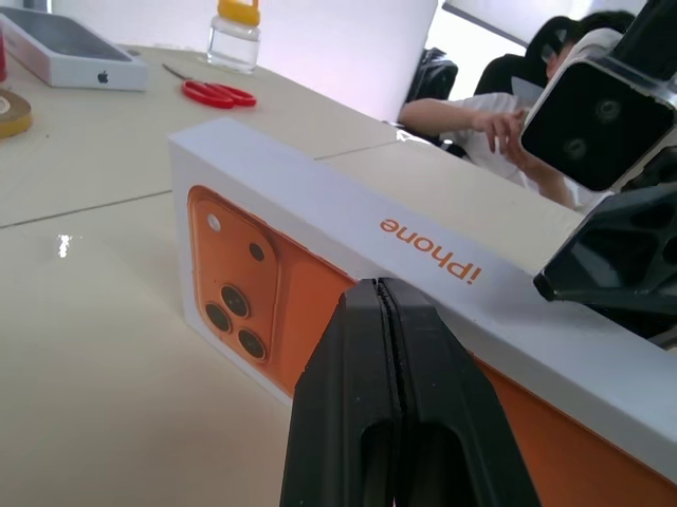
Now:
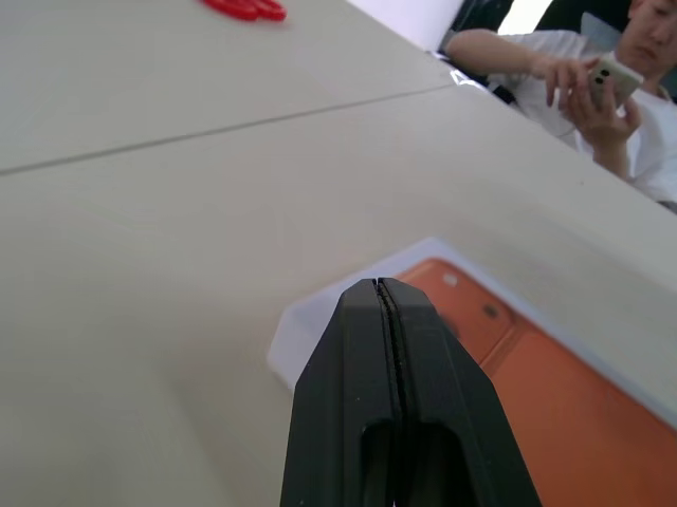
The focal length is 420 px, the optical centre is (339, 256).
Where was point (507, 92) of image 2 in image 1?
[458, 148]
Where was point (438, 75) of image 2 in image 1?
[386, 135]
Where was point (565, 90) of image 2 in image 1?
[503, 138]
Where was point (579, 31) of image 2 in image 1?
[511, 92]
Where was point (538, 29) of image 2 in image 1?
[477, 93]
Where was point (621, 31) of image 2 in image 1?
[543, 88]
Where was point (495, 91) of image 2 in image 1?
[448, 148]
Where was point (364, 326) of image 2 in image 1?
on the gripper
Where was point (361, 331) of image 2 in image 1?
on the gripper
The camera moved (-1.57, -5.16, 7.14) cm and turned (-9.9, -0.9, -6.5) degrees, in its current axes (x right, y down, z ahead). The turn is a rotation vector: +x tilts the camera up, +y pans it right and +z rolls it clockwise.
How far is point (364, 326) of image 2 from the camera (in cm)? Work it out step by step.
In image 1: it moves with the camera, so can't triangulate
Estimated depth: about 7.2 cm
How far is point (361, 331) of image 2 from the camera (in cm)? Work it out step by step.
In image 1: it moves with the camera, so can't triangulate
Estimated depth: about 7.1 cm
